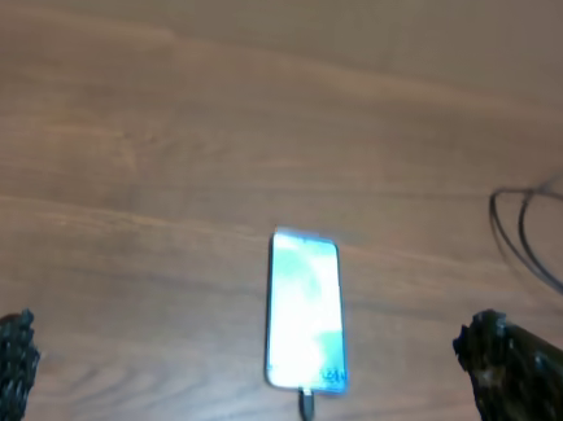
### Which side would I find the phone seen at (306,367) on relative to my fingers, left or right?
I'd say right.

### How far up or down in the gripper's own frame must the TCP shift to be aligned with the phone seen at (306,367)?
Move the gripper 243 millimetres down.

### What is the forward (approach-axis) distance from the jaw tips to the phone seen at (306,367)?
Still 202 millimetres.

